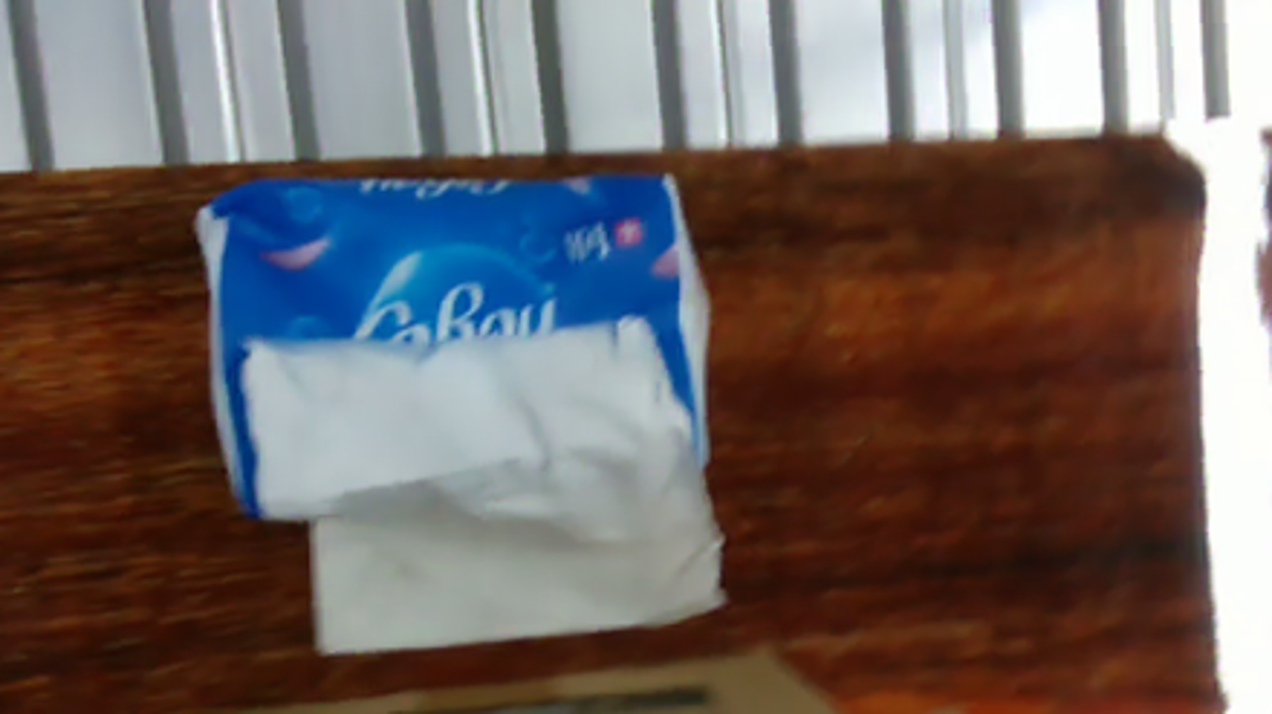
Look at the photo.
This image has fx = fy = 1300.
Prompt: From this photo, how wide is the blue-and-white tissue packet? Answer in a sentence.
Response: I'd estimate 14.6 centimetres.

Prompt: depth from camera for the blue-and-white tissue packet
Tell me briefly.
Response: Depth: 38.6 centimetres.

